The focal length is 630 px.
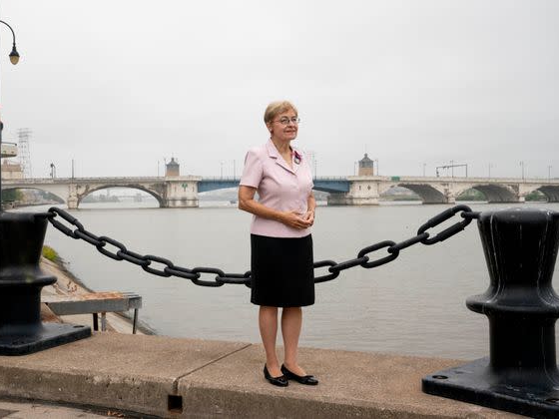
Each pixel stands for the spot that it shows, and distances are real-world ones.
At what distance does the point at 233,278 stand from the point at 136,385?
36.8 inches

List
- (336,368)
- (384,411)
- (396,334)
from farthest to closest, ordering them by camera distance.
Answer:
(396,334)
(336,368)
(384,411)

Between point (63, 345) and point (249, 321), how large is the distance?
8063 mm

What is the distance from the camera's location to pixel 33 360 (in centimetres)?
353

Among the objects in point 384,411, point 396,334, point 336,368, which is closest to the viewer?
point 384,411

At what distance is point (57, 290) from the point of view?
10.7 metres

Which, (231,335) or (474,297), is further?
(231,335)

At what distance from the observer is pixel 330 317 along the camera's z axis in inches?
482

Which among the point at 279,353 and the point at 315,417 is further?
the point at 279,353

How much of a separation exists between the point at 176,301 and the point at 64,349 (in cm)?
1076

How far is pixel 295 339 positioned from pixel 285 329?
0.09 metres

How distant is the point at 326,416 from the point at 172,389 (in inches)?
31.3

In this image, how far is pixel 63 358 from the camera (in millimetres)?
3563

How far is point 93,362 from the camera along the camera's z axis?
3460 millimetres

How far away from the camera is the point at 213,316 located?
1252 cm

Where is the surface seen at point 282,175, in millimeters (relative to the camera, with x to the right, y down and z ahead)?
(17, -171, 3135)

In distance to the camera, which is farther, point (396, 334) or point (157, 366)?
point (396, 334)

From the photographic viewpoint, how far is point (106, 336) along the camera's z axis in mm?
4258

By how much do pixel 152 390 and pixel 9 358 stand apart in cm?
103

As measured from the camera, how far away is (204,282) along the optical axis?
152 inches

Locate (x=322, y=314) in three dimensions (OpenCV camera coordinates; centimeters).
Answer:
(86, 209, 1257)

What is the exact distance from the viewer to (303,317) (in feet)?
39.8

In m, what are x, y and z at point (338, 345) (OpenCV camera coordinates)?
(0.93, 2.14, 9.95)
